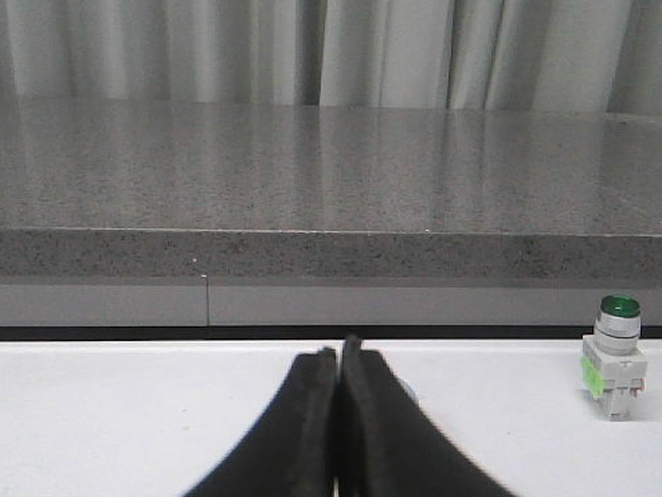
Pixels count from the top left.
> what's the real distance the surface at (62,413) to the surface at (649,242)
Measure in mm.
451
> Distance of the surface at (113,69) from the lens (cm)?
106
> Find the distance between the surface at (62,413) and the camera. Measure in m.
0.44
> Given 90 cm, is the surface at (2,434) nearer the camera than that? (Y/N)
Y
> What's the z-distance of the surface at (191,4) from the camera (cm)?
104
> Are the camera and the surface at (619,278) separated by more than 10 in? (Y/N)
Y
